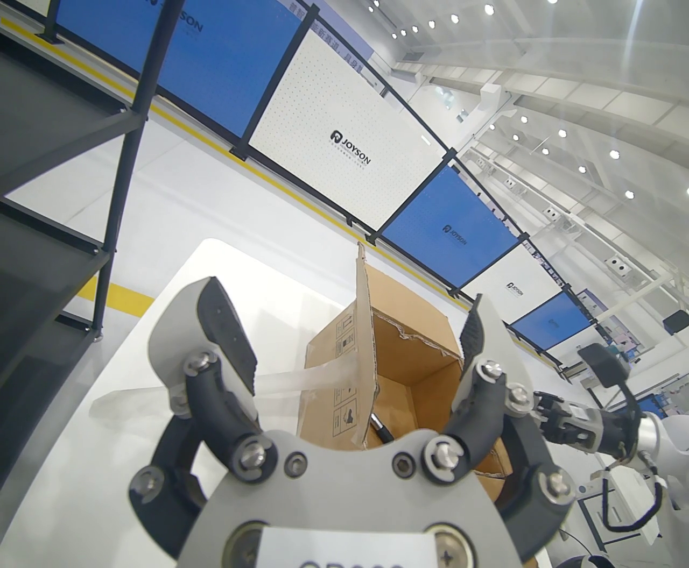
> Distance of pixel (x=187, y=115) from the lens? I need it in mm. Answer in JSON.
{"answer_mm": 2011}
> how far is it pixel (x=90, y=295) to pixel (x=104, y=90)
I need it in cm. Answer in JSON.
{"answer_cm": 76.1}
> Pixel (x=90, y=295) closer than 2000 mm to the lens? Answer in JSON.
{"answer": true}
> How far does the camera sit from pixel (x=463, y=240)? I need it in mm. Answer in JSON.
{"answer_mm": 2745}
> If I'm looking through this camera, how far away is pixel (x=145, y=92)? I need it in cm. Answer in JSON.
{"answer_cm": 39.1}
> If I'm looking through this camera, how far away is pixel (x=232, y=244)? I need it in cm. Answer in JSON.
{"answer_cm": 145.0}
